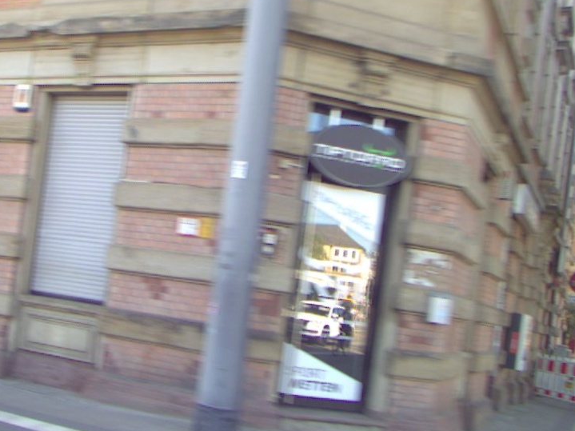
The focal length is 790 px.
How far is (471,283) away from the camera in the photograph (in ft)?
38.0

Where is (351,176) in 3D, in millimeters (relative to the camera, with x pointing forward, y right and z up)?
(8491, 632, 378)

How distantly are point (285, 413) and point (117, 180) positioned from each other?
10.3 ft

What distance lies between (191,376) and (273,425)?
0.96 metres

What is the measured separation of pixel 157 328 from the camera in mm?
8096

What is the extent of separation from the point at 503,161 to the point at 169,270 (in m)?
5.88

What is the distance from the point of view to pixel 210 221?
26.7ft

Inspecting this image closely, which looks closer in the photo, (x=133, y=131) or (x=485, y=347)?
(x=133, y=131)

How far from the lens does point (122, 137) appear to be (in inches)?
337

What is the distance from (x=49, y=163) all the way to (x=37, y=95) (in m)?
0.78

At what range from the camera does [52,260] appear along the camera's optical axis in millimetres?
9100

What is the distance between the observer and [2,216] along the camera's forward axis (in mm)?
9087

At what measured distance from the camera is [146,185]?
8.39 metres

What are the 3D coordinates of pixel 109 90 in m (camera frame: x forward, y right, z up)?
(8.90, -2.03, 1.37)

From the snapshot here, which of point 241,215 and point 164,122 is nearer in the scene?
point 241,215

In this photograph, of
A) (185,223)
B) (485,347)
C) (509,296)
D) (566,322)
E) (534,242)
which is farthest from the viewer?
(566,322)

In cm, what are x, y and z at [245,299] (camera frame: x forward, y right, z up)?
(697, -38, -71)

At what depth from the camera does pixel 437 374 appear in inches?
344

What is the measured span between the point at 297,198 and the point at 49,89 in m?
3.30

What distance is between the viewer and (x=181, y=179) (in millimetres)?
8308

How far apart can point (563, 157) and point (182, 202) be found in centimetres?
1790

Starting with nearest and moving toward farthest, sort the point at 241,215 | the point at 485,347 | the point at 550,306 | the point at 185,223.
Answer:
the point at 241,215, the point at 185,223, the point at 485,347, the point at 550,306

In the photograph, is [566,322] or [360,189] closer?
[360,189]
